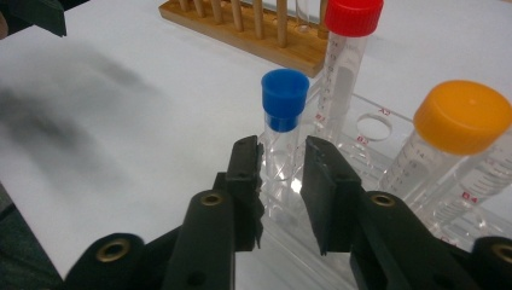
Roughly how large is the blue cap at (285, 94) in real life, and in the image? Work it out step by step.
Actual size ≈ 1.8 cm
Edge pixels: (285, 69), (285, 131)
Size in the image = 131 − 69 = 62 px
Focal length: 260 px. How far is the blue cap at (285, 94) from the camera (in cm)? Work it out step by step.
Depth = focal length × actual size / size in the image = 260 × 1.8 / 62 = 7.5 cm
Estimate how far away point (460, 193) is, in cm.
11.1
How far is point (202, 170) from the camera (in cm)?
21.0
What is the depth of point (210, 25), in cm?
30.9
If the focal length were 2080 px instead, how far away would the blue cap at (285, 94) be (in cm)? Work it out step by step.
Depth = focal length × actual size / size in the image = 2080 × 1.8 / 62 = 60.4 cm
